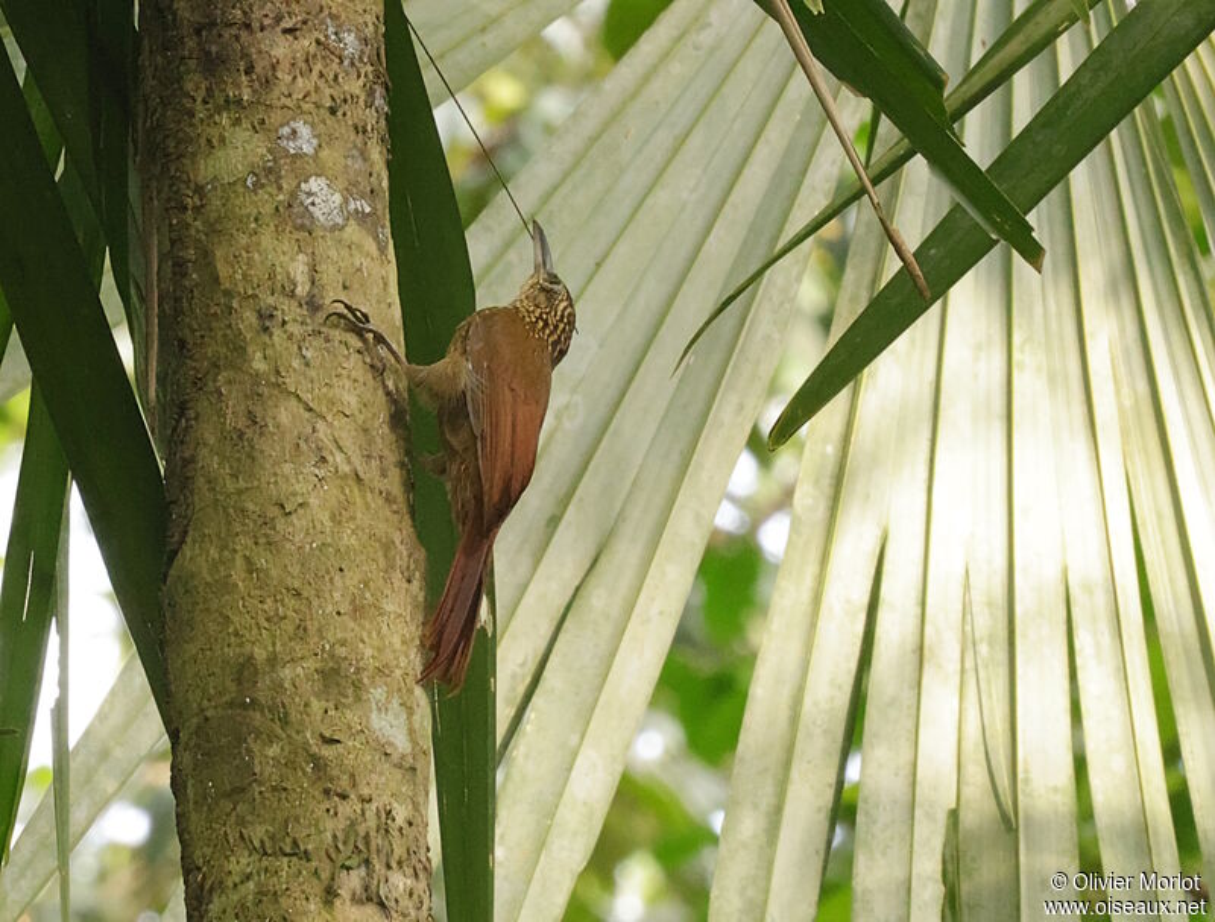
the bird overall length: 215 mm
